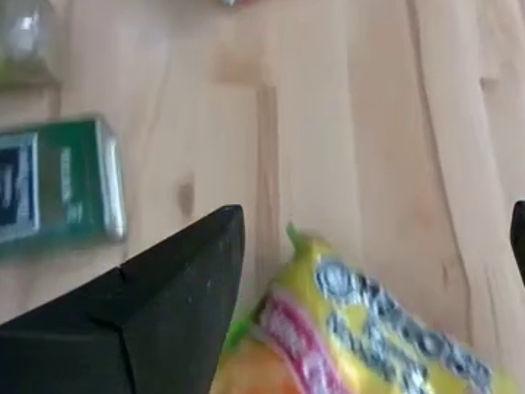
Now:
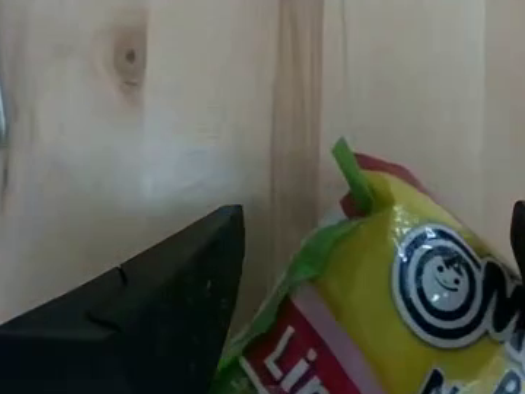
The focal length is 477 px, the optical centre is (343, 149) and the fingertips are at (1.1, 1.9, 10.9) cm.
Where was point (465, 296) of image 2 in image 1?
[346, 284]
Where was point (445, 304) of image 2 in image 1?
[338, 287]
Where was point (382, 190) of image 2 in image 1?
[308, 244]
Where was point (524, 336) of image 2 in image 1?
[374, 299]
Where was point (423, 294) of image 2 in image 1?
[327, 283]
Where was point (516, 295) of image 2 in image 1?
[371, 284]
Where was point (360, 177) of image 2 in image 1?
[298, 239]
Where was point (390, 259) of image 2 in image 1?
[312, 271]
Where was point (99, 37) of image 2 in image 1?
[171, 189]
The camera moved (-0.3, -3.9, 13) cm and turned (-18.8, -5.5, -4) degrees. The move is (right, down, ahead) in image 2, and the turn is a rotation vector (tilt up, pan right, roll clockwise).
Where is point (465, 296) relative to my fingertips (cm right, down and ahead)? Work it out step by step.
Match in image 1: (346, 284)
Lens distortion: small
Corrected for the turn = (346, 284) rotated by (18.8, 5.5, 4) degrees = (388, 126)
Disparity in y = 126 − 296 = -170 px
Pixels from centre = 126 − 149 = -23 px
Depth = (focal length × move down − pixels from centre × move ahead) / disparity = (477 × (-3.9) − (-23) × 13) / (-170) = (-1860.3 − (-299)) / (-170) = -1561.3 / (-170) = 9.2 cm
Right of the camera = (x − centre x) × depth / focal length = (465 − 343) × 9.2 / 477 = 2.4 cm
Down from the camera = (y − centre y) × depth / focal length = (296 − 149) × 9.2 / 477 = 2.8 cm
From the fingertips = (right, down, depth) − fingertips = (2.4, 2.8, 9.2) − (1.1, 1.9, 10.9) = (1.3, 0.9, -1.7) cm
Is that point where the fingertips would close? yes
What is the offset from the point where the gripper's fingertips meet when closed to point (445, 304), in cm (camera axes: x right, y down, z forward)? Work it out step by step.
Match in image 1: (338, 287)
Lens distortion: small
Corrected for the turn = (338, 287) rotated by (18.8, 5.5, 4) degrees = (380, 128)
Disparity in y = 128 − 304 = -176 px
Pixels from centre = 128 − 149 = -21 px
Depth = (focal length × move down − pixels from centre × move ahead) / disparity = (477 × (-3.9) − (-21) × 13) / (-176) = (-1860.3 − (-273)) / (-176) = -1587.3 / (-176) = 9.0 cm
Right of the camera = (x − centre x) × depth / focal length = (445 − 343) × 9.0 / 477 = 1.9 cm
Down from the camera = (y − centre y) × depth / focal length = (304 − 149) × 9.0 / 477 = 2.9 cm
From the fingertips = (right, down, depth) − fingertips = (1.9, 2.9, 9.0) − (1.1, 1.9, 10.9) = (0.8, 1.0, -1.9) cm
Is that point where the fingertips would close? yes
